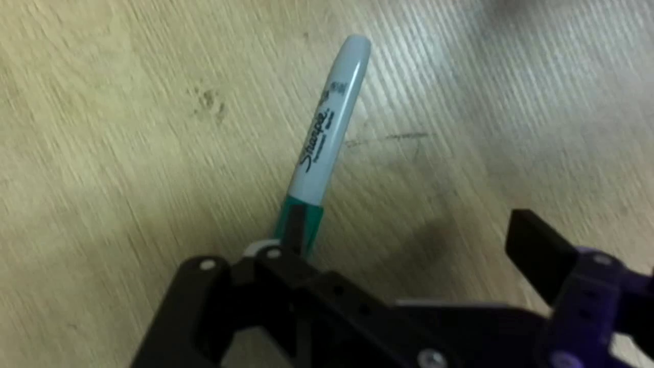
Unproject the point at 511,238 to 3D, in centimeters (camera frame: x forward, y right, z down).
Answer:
(15.3, 7.4, 2.2)

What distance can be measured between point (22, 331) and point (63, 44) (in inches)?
6.34

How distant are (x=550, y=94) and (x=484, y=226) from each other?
0.076m

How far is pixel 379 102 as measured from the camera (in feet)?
0.645

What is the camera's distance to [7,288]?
210 millimetres

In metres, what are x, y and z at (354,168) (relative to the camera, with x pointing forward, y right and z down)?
(0.200, 0.014, -0.009)

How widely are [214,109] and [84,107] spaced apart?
7.1 cm

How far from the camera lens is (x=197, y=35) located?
19.8 cm

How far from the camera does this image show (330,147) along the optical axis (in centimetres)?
18.9

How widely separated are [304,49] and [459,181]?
0.107 meters

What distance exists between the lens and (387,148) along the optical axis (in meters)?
0.198

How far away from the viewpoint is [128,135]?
20.2 cm

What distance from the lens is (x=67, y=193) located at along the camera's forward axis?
20.6cm

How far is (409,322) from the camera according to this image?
80 mm

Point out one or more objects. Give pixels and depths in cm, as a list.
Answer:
- pen [327,127]: 18.9 cm
